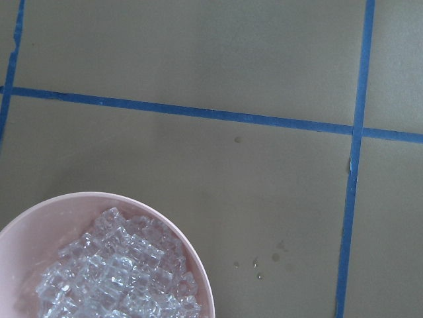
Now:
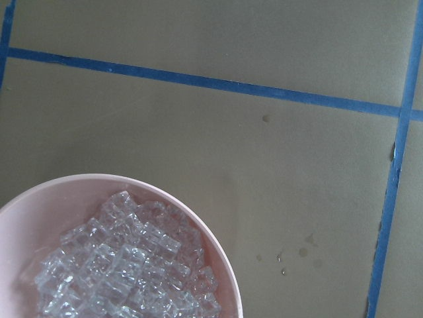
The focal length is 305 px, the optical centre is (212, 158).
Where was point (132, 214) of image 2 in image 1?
[121, 228]
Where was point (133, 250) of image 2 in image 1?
[122, 259]
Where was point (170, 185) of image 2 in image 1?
[156, 202]
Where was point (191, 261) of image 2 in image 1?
[174, 268]
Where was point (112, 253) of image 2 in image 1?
[104, 263]
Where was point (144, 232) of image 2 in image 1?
[132, 243]
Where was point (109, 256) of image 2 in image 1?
[101, 265]
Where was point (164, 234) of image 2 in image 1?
[149, 244]
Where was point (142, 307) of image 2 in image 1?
[130, 309]
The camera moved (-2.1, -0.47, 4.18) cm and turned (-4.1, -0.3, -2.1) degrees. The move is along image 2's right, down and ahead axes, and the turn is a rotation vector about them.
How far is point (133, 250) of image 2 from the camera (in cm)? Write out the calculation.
Same point in image 1: (122, 259)
Lens distortion: small
Without the rotation = (122, 259) rotated by (4.1, 0.3, 2.1) degrees = (122, 232)
Parallax in y = 232 - 250 = -18 px
Pixels from centre = 232 - 158 = 74 px
Depth = (focal length × move down - pixels from centre × move ahead) / parallax = (305 × (-0.47) - 74 × 4.18) / (-18) = (-143.35 - 309.32) / (-18) = -452.67 / (-18) = 25.1 cm
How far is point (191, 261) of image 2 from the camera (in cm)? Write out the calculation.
Same point in image 1: (174, 268)
Lens distortion: small
Without the rotation = (174, 268) rotated by (4.1, 0.3, 2.1) degrees = (173, 242)
Parallax in y = 242 - 261 = -19 px
Pixels from centre = 242 - 158 = 84 px
Depth = (focal length × move down - pixels from centre × move ahead) / parallax = (305 × (-0.47) - 84 × 4.18) / (-19) = (-143.35 - 351.12) / (-19) = -494.47 / (-19) = 26.0 cm
